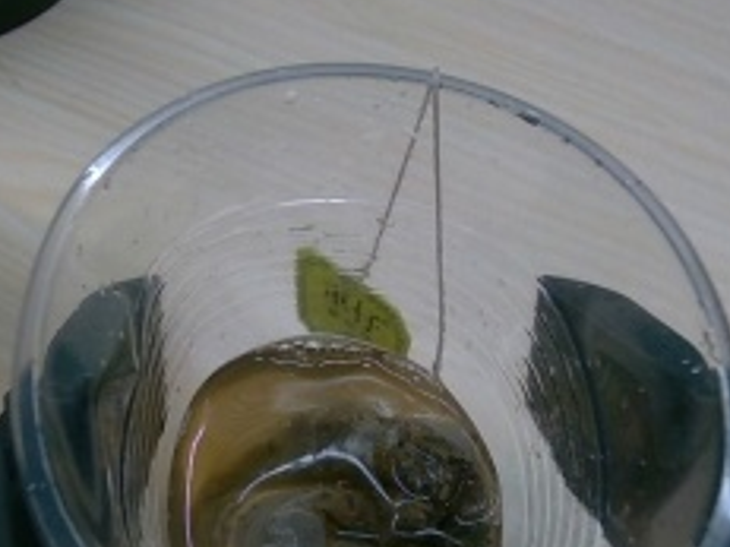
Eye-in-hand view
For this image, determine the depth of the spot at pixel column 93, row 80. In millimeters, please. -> roughly 282 millimeters
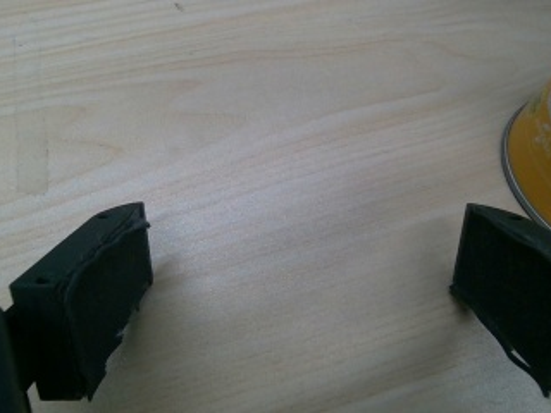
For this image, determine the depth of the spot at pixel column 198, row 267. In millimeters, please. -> roughly 104 millimeters
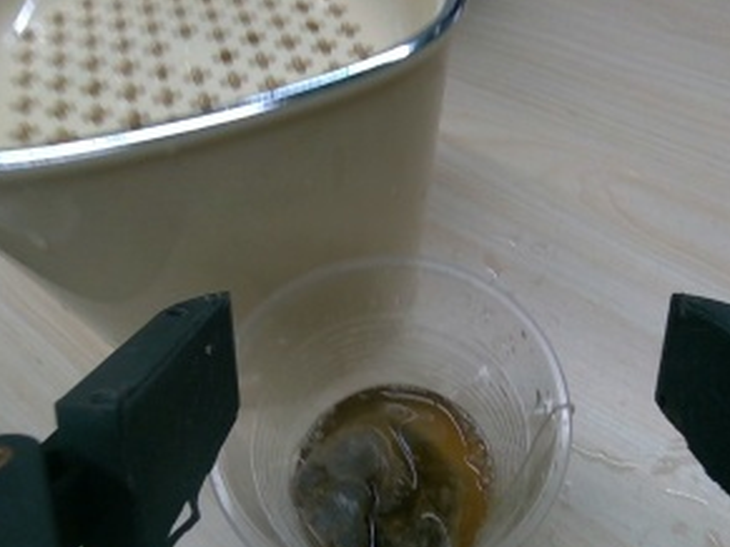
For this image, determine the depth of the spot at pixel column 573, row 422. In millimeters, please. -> roughly 194 millimeters
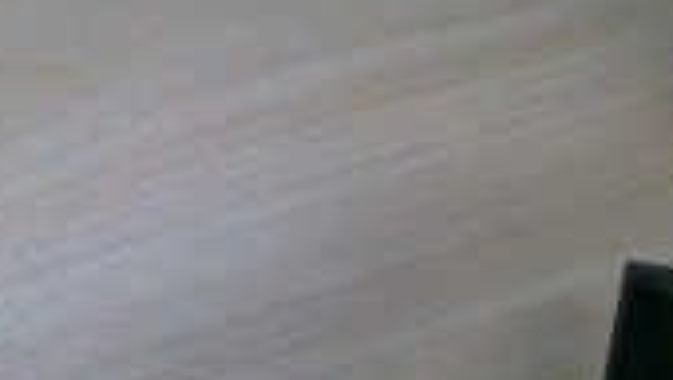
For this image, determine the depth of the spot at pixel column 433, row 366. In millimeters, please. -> roughly 110 millimeters
